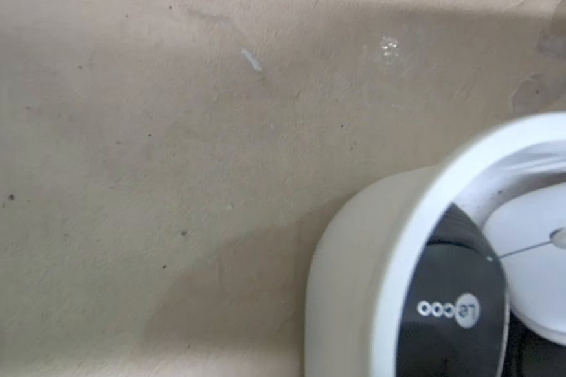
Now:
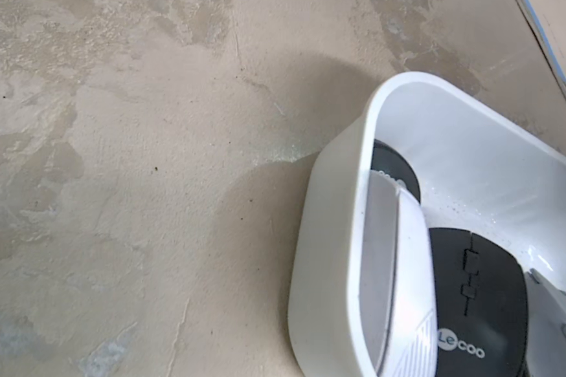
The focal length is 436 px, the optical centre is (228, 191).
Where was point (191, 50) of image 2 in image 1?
out of view
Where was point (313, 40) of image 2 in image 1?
out of view
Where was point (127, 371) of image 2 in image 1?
out of view
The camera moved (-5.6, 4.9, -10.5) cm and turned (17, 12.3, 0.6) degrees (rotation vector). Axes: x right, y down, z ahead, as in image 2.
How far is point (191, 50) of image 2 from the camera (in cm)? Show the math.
Same point in image 1: out of view, so can't triangulate
Depth ≈ 24.4 cm
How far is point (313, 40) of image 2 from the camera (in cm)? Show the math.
Same point in image 1: out of view, so can't triangulate
Depth ≈ 28.8 cm
